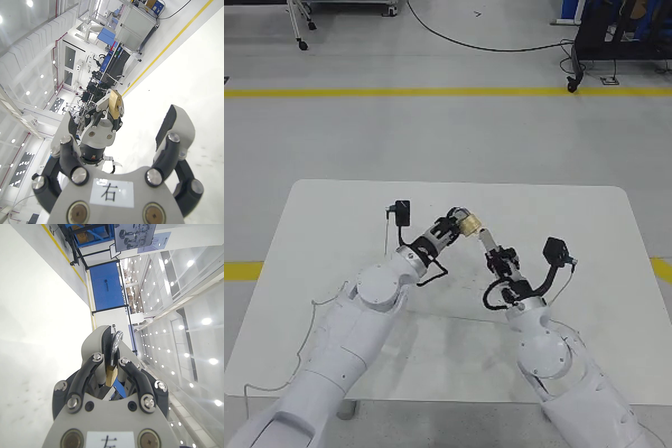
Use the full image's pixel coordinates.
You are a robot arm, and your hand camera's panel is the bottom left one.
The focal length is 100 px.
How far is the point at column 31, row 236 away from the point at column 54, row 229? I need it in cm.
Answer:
74.7 centimeters
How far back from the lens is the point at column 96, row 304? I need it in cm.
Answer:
311.4 centimeters
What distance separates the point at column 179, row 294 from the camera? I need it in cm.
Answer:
764.4 centimeters
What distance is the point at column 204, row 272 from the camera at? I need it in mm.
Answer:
5159 millimeters
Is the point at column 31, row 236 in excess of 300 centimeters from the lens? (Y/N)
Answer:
N
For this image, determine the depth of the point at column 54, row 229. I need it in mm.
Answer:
1476 millimeters
